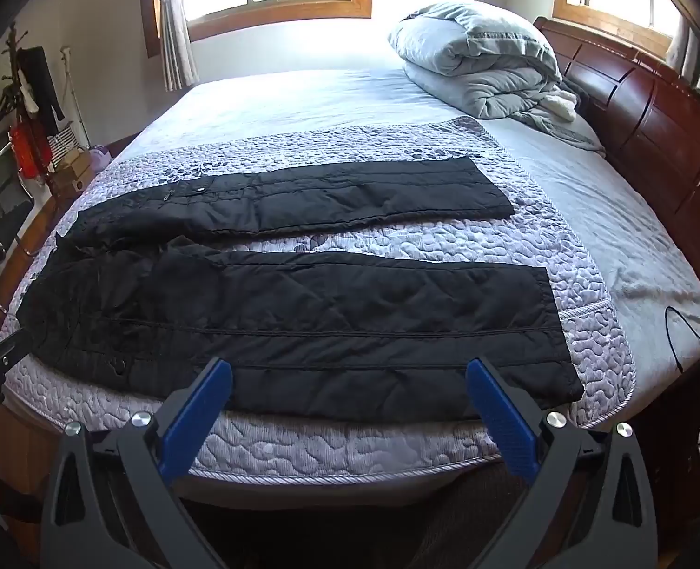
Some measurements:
Q: Is pixel column 254, row 461 less than 4 inches away from where the picture was taken? (yes/no)
A: No
Q: depth from camera for pixel column 438, row 487
(Unit: inches) Tell me briefly.
A: Around 9.7 inches.
Q: Based on this photo, what's the distance between pixel column 362, row 168 and pixel column 432, row 96? (Unit: inches) Answer in a sentence.
A: That's roughly 29.4 inches.
Q: Checking: how far is pixel column 297, row 373 from my camera right now? (Unit: inches) Tell me briefly.
A: About 10.8 inches from the camera.
Q: Which is at less depth: pixel column 432, row 96 or pixel column 453, row 160? Tell me briefly.
A: pixel column 453, row 160
Q: How far back from the lens is pixel column 271, row 328? (Unit: inches) Answer in a sentence.
A: That's 11.7 inches.
